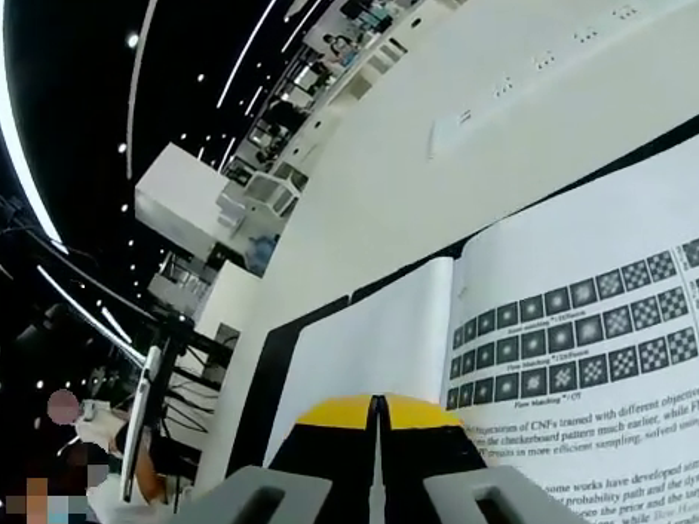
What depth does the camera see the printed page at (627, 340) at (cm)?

Around 5.8 cm

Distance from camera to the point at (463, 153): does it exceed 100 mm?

Yes

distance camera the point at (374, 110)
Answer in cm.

Around 56.2 cm

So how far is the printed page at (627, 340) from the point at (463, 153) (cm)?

Around 17.9 cm

